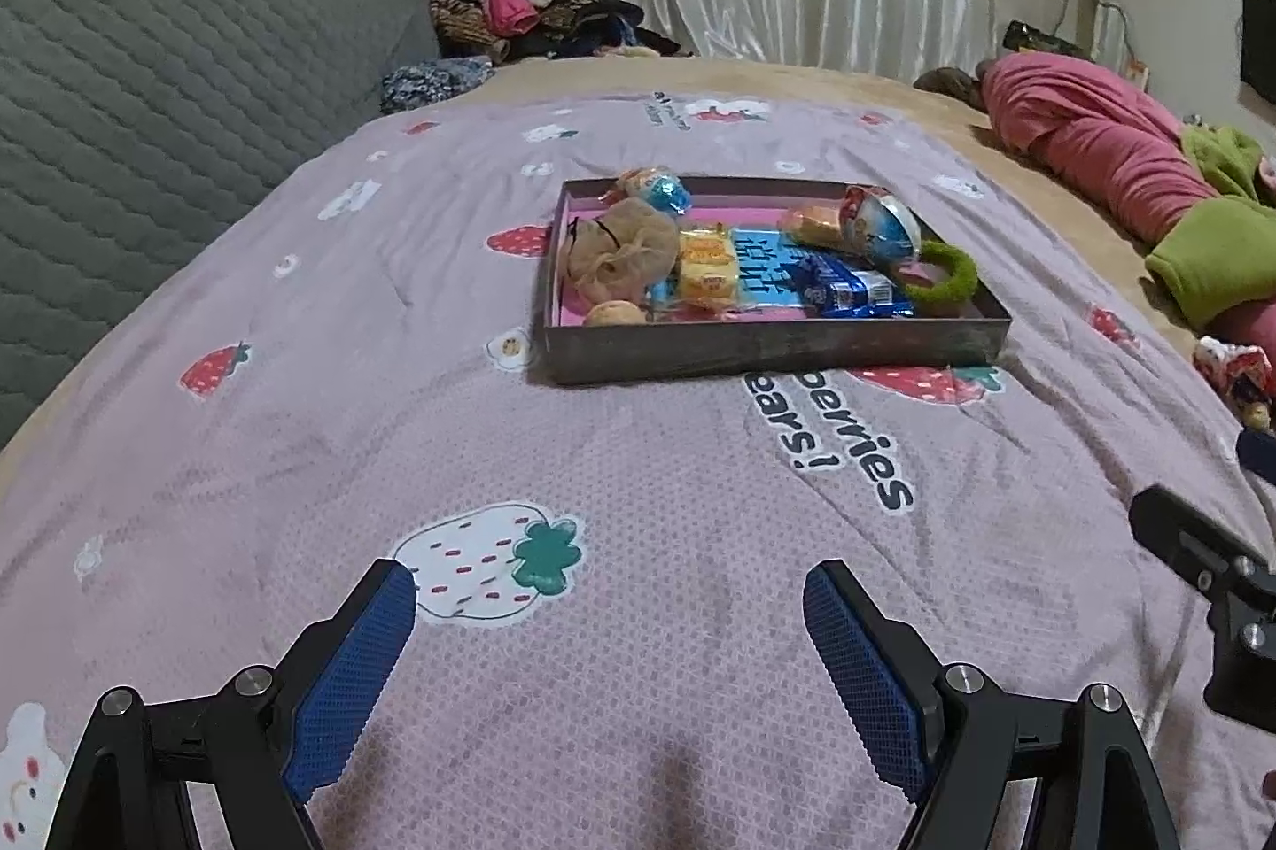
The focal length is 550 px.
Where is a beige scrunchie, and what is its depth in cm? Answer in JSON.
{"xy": [624, 249], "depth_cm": 34.1}
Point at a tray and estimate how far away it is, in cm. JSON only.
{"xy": [766, 346], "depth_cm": 30.0}
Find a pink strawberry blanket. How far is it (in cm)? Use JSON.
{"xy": [358, 377], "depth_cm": 29.8}
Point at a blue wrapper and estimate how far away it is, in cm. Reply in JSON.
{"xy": [845, 289], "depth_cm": 31.8}
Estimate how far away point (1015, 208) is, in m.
0.503
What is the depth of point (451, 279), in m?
0.382
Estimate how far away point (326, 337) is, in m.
0.327
